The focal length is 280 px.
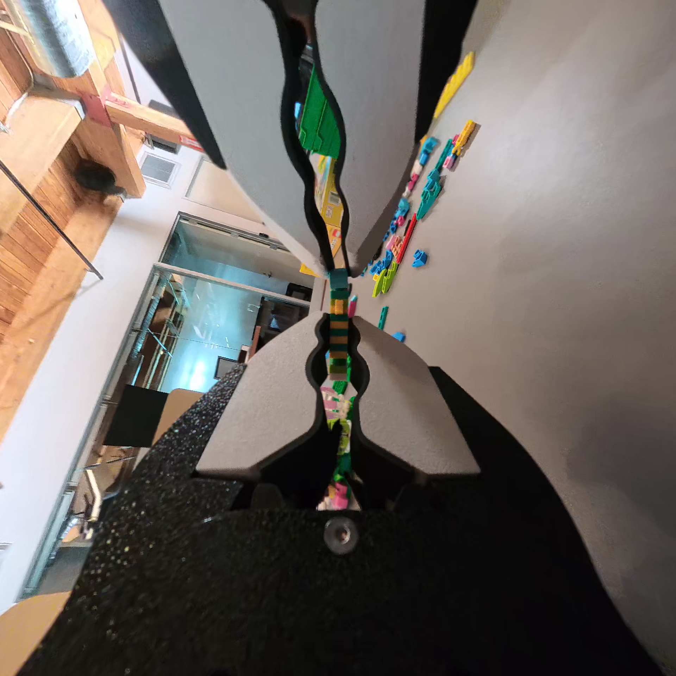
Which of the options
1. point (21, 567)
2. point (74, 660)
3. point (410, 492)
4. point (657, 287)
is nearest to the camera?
point (74, 660)

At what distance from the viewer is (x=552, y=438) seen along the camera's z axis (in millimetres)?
110

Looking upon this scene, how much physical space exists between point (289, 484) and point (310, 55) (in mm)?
907

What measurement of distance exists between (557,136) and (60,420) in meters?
4.424

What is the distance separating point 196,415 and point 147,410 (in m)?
1.736

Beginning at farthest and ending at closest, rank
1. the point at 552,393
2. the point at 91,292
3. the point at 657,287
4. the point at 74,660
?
1. the point at 91,292
2. the point at 552,393
3. the point at 657,287
4. the point at 74,660

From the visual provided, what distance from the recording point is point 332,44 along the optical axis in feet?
0.234

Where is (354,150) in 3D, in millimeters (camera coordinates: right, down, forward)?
(5, -58, 87)

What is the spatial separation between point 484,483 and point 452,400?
0.081ft

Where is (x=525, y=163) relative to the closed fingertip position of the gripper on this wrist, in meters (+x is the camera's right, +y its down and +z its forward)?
(0.103, -0.086, 0.012)

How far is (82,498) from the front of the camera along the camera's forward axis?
136.1cm

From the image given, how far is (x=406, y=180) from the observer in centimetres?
9.5

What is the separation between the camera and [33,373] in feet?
10.145

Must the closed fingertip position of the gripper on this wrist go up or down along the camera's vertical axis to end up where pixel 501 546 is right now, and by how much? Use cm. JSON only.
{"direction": "down", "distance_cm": 4.5}

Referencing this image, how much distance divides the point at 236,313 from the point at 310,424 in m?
4.366

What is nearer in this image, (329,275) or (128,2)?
(128,2)

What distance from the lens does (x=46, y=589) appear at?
278.6 cm

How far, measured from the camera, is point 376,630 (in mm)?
40

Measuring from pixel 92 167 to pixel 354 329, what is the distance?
16.628ft

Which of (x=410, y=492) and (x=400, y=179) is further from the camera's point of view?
(x=400, y=179)

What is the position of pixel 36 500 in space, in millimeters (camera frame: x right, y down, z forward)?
(-3036, 1636, 2855)

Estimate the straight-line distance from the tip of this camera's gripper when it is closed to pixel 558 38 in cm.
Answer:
19.4

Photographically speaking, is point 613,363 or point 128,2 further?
point 613,363

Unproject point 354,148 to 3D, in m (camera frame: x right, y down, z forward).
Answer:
(0.005, -0.058, 0.087)

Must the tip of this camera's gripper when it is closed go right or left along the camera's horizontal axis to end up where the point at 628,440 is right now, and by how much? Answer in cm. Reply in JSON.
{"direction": "right", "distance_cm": 9.0}

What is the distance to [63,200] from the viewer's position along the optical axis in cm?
345.0

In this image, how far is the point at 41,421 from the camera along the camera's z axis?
9.967ft
